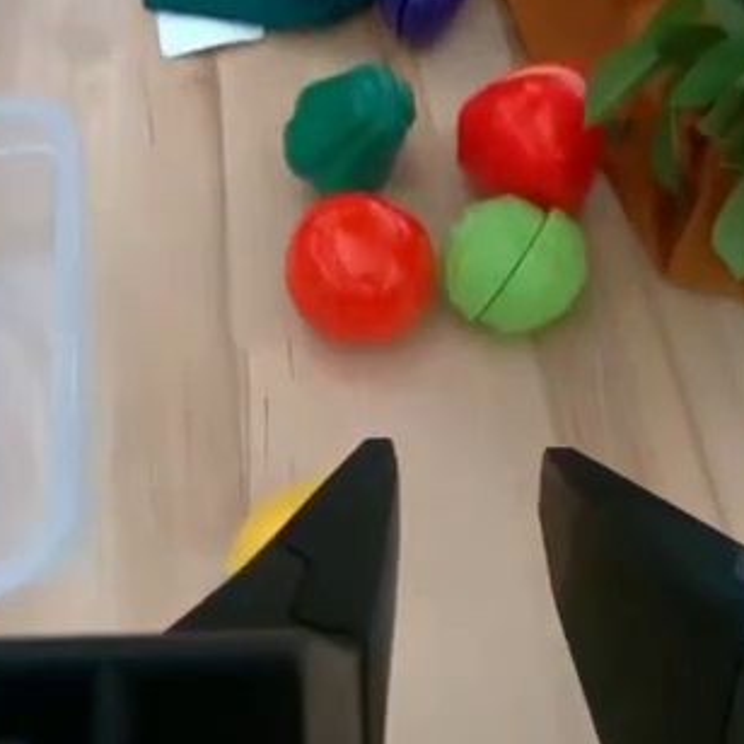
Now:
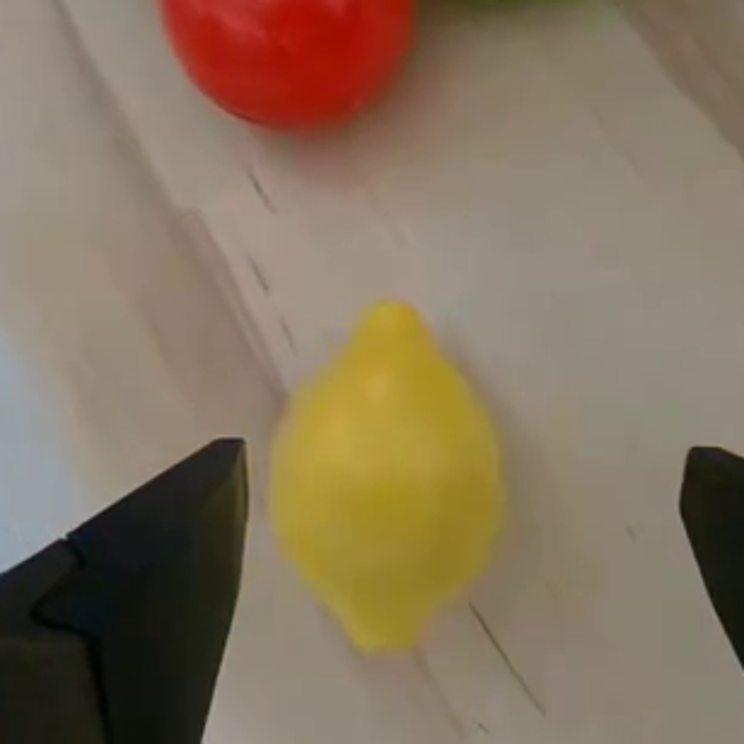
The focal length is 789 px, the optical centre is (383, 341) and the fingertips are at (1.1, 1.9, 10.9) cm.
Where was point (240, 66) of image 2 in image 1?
[318, 293]
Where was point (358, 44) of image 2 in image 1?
[389, 312]
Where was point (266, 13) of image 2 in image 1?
[346, 275]
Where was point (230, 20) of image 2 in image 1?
[326, 269]
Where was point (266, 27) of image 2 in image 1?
[342, 281]
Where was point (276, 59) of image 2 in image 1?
[340, 300]
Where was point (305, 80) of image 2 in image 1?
[351, 318]
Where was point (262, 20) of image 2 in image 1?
[342, 277]
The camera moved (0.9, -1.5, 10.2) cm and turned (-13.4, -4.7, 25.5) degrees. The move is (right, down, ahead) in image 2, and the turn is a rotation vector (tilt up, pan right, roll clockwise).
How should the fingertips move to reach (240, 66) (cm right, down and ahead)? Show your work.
In image 1: (318, 293)
Lens distortion: small
With the camera's turn undone = (318, 293) rotated by (13.4, 4.7, -25.5) degrees = (323, 128)
Disparity in x = 323 - 240 = 83 px
Pixels from centre = 323 - 383 = -60 px
Depth = (focal length * move right - pixels from centre * move ahead) / disparity = (789 * 0.9 - (-60) * 10.2) / 83 = (710.1 - (-612)) / 83 = 1322.1 / 83 = 15.9 cm
Right of the camera = (x - centre x) * depth / focal length = (240 - 383) * 15.9 / 789 = -2.9 cm
Down from the camera = (y - centre y) * depth / focal length = (66 - 341) * 15.9 / 789 = -5.5 cm
Offset = (right, down, depth) - fingertips = (-2.9, -5.5, 15.9) - (1.1, 1.9, 10.9) = (-4.0, -7.4, 5.0) cm
Would closing now pinch that exact spot? no
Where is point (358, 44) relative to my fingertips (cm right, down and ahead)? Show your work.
In image 1: (389, 312)
Lens distortion: small
With the camera's turn undone = (389, 312) rotated by (13.4, 4.7, -25.5) degrees = (398, 114)
Disparity in y = 114 - 44 = 70 px
Pixels from centre = 114 - 341 = -227 px
Depth = (focal length * move down - pixels from centre * move ahead) / disparity = (789 * (-1.5) - (-227) * 10.2) / 70 = (-1183.5 - (-2315.4)) / 70 = 1131.9 / 70 = 16.2 cm
Right of the camera = (x - centre x) * depth / focal length = (358 - 383) * 16.2 / 789 = -0.5 cm
Down from the camera = (y - centre y) * depth / focal length = (44 - 341) * 16.2 / 789 = -6.1 cm
Offset = (right, down, depth) - fingertips = (-0.5, -6.1, 16.2) - (1.1, 1.9, 10.9) = (-1.6, -8.0, 5.3) cm
Would closing now pinch that exact spot? no
